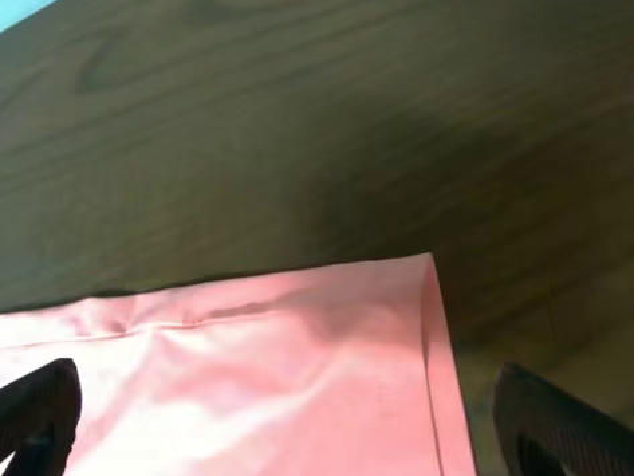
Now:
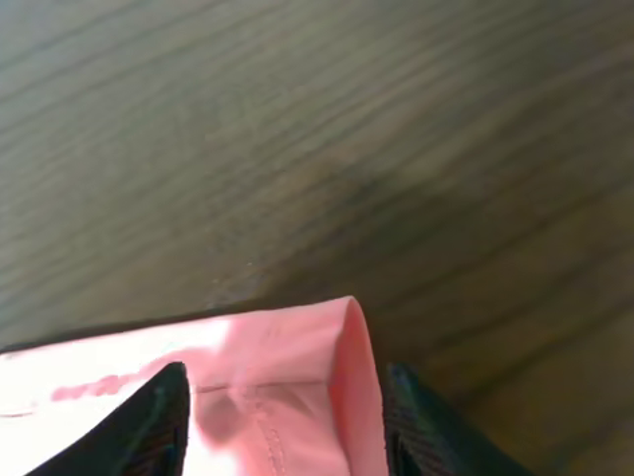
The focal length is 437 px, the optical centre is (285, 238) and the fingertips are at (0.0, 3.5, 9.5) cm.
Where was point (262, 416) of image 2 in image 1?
[373, 321]
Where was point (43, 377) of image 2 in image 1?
[200, 303]
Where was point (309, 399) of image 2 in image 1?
[407, 311]
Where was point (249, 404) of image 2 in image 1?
[365, 314]
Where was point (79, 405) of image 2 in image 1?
[235, 321]
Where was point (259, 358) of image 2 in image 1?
[370, 289]
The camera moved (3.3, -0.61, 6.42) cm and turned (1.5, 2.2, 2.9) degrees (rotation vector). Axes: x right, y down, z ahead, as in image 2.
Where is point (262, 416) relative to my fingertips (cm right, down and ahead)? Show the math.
Same point in image 1: (373, 321)
Lens distortion: small
Without the rotation = (373, 321) rotated by (-1.5, -2.2, -2.9) degrees = (360, 328)
Disparity in x = 360 − 262 = 98 px
Pixels from centre = 360 − 285 = 75 px
Depth = (focal length × move right − pixels from centre × move ahead) / disparity = (437 × 3.3 − 75 × 6.42) / 98 = (1442.1 − 481.5) / 98 = 960.6 / 98 = 9.8 cm
Right of the camera = (x − centre x) × depth / focal length = (262 − 285) × 9.8 / 437 = -0.5 cm
Down from the camera = (y − centre y) × depth / focal length = (416 − 238) × 9.8 / 437 = 4.0 cm
From the fingertips = (right, down, depth) − fingertips = (-0.5, 4.0, 9.8) − (0.0, 3.5, 9.5) = (-0.5, 0.5, 0.3) cm
If I closed now, would that point be between the fingertips? yes
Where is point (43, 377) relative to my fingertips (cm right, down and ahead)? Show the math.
Same point in image 1: (200, 303)
Lens distortion: small
Without the rotation = (200, 303) rotated by (-1.5, -2.2, -2.9) degrees = (186, 320)
Disparity in x = 186 − 43 = 143 px
Pixels from centre = 186 − 285 = -99 px
Depth = (focal length × move right − pixels from centre × move ahead) / disparity = (437 × 3.3 − (-99) × 6.42) / 143 = (1442.1 − (-635.58)) / 143 = 2077.68 / 143 = 14.5 cm
Right of the camera = (x − centre x) × depth / focal length = (43 − 285) × 14.5 / 437 = -8.0 cm
Down from the camera = (y − centre y) × depth / focal length = (377 − 238) × 14.5 / 437 = 4.6 cm
From the fingertips = (right, down, depth) − fingertips = (-8.0, 4.6, 14.5) − (0.0, 3.5, 9.5) = (-8.0, 1.1, 5.0) cm
If I closed now, would that point be between the fingertips? no
